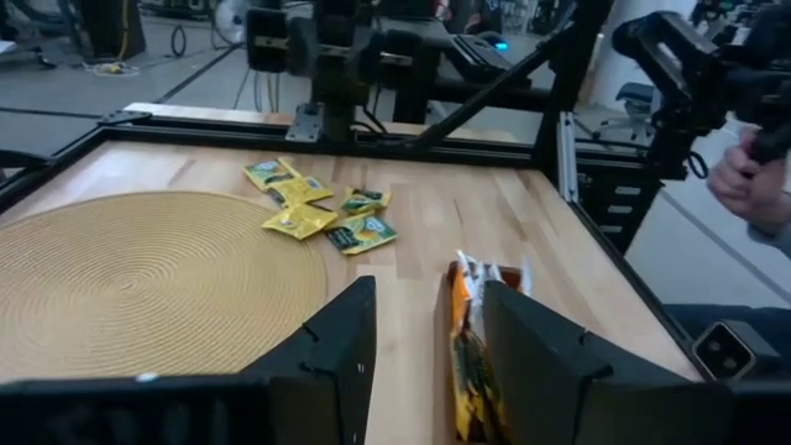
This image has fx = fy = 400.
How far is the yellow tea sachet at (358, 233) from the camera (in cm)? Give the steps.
True span ≈ 6.9 cm
Edge pixels: (334, 243), (385, 223)
Apparent span = √((385 − 334)² + (243 − 223)²) = 55 px
Distance from the camera = focal length × true span / apparent span = 400 × 6.9 / 55 = 50.2 cm
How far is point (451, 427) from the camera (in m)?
0.299
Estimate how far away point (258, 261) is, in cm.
42.9
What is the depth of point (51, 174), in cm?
52.1
